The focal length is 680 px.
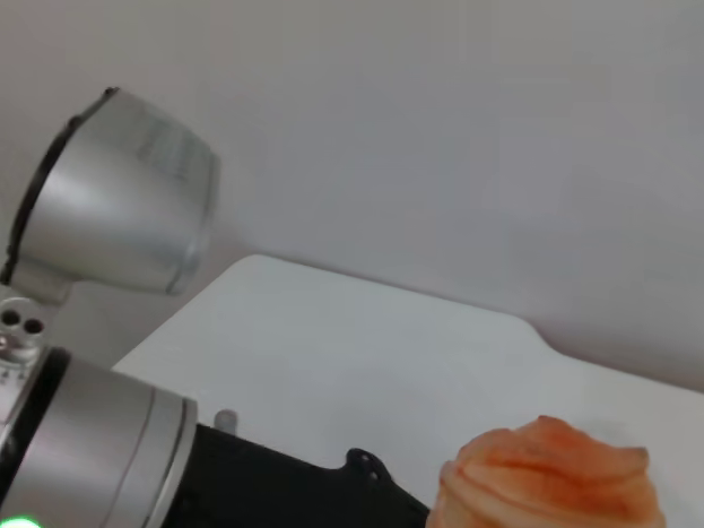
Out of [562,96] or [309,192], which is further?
[309,192]

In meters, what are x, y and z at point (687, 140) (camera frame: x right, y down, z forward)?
(0.158, -0.058, 0.322)

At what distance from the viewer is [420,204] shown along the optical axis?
0.491 meters

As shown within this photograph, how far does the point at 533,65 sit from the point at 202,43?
10.88 inches

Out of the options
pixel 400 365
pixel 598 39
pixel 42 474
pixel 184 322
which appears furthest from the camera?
pixel 184 322

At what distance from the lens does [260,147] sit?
57.9cm

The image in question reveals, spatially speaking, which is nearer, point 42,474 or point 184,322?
point 42,474

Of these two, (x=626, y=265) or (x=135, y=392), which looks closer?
(x=135, y=392)

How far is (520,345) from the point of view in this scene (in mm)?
484

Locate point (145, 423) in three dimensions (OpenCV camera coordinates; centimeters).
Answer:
(-5.9, 4.6, 19.9)

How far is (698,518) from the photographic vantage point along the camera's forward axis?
0.337m

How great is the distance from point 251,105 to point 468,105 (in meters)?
0.209

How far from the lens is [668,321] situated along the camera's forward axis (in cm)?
40.6

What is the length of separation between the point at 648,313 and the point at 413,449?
0.557ft

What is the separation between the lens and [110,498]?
18.8cm

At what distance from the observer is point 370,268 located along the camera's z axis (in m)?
0.604

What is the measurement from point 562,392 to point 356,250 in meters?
0.227

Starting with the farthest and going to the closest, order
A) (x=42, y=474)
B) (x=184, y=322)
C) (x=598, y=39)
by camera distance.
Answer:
(x=184, y=322)
(x=598, y=39)
(x=42, y=474)

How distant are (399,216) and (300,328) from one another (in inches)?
6.33

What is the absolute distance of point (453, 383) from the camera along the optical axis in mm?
481

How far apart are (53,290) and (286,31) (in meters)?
0.315

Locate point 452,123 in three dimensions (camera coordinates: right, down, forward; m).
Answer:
(0.061, -0.085, 0.415)

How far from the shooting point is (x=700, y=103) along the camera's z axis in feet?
1.002
